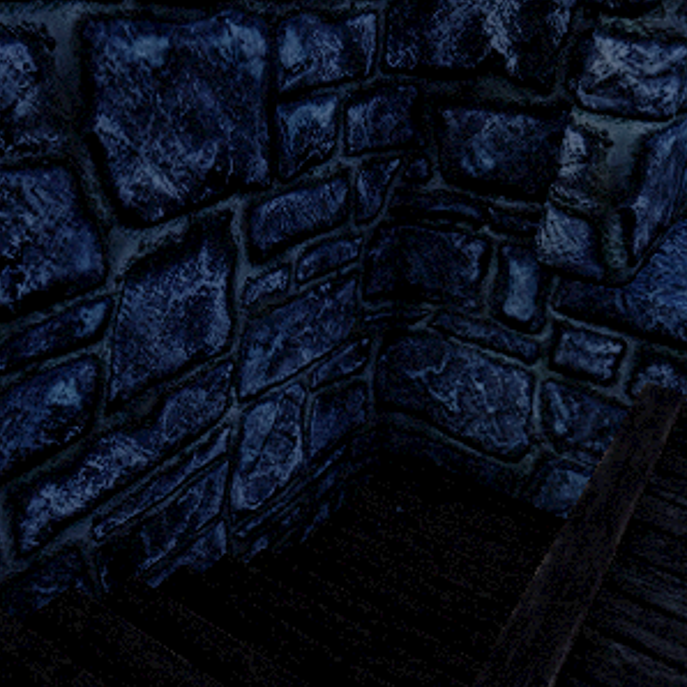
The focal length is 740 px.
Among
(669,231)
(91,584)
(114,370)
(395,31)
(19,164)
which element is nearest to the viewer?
(19,164)

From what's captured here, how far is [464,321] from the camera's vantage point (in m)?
5.19

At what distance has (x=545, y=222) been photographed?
4.38 metres

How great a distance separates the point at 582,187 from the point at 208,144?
2.10 m

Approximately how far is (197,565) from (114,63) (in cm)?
284

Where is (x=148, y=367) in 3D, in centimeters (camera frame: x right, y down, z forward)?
(-91, 12, 348)

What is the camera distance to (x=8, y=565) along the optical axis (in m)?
3.12

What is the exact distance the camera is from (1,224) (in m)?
2.61

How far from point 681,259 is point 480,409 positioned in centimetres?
173

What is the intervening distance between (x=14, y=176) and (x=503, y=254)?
3140mm

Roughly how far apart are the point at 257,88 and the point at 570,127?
179 cm

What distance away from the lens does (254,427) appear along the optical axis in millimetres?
4440

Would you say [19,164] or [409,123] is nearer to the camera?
[19,164]

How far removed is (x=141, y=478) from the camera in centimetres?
369

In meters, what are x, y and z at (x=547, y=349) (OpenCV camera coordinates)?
(1.37, 0.04, 4.91)

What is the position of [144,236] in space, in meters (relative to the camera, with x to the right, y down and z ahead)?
(-0.86, -0.46, 3.20)

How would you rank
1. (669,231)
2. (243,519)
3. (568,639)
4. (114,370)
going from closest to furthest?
(568,639), (114,370), (243,519), (669,231)

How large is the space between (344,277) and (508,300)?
1.12 m

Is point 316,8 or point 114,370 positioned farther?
point 316,8

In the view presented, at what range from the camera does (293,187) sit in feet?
13.2

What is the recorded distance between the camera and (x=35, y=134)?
8.59 feet

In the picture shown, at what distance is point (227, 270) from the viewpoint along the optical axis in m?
3.76

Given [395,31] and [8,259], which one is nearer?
[8,259]
